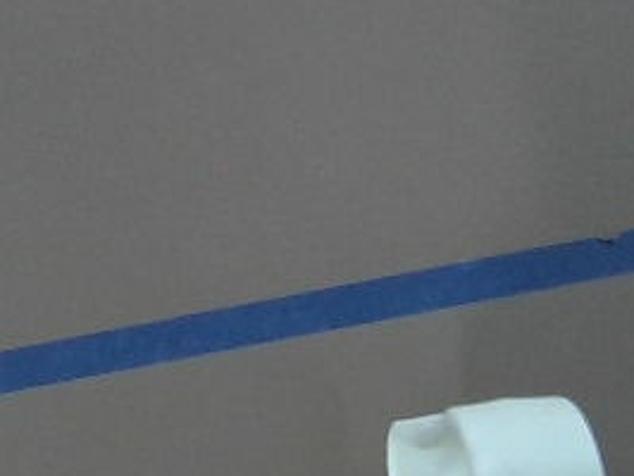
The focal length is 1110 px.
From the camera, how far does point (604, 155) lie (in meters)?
0.267

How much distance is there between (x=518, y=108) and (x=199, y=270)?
0.084 metres

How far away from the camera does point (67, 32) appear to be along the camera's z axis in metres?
0.266

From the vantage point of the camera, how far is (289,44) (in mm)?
267

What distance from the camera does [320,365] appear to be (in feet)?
0.846

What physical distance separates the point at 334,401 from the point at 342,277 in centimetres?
2.9

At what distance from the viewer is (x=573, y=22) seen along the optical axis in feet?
0.889

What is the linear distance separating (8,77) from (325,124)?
7.7cm

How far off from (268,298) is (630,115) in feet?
0.313

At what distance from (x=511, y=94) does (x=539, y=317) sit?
53 mm

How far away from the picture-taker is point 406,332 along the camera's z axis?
260 millimetres

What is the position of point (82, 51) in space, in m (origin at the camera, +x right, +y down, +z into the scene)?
(-0.056, -0.045, 0.265)

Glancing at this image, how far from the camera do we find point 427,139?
0.266 meters

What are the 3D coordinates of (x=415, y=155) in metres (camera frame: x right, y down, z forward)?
(0.023, -0.019, 0.265)

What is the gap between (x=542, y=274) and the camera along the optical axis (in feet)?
0.862

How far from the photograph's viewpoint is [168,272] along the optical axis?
0.850 ft

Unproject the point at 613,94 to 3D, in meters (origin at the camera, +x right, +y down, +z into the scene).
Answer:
(0.069, -0.034, 0.269)

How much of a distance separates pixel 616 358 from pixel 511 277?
0.030 metres
